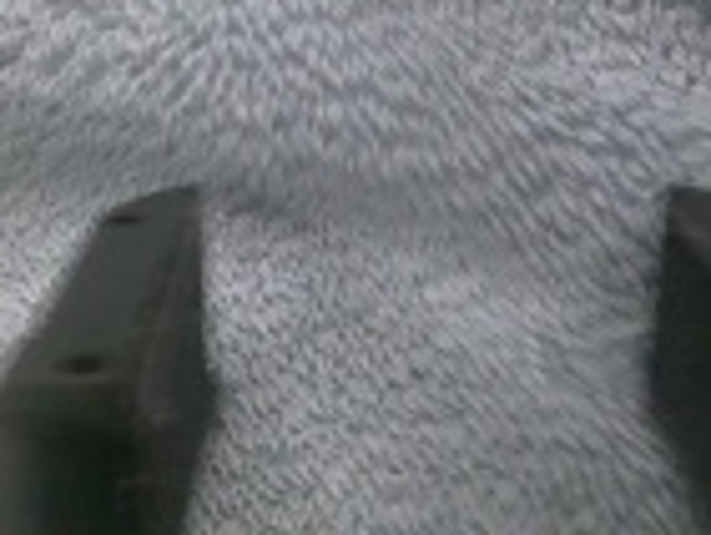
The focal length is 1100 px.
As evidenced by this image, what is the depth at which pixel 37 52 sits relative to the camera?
142mm

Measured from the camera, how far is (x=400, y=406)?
13.0cm

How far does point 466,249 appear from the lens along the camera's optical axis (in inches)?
5.35

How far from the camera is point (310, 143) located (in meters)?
0.139

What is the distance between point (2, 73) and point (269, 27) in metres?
0.036

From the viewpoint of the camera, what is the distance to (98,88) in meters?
0.142

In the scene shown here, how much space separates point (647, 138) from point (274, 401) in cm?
5.3

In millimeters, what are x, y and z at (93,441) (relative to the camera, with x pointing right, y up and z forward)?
(-19, -12, 78)

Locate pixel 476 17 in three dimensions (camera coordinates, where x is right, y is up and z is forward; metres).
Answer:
(0.016, 0.032, 0.141)

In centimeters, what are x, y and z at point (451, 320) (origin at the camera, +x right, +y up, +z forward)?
(1.2, -0.6, 13.5)

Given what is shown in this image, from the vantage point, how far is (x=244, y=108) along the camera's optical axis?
0.140 meters

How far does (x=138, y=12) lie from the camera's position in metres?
0.144

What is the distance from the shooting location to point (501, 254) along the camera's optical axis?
134 millimetres

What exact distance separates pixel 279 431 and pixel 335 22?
0.176 ft

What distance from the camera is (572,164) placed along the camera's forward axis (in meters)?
0.128

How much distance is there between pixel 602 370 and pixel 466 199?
0.026 metres

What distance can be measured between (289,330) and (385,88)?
33 millimetres
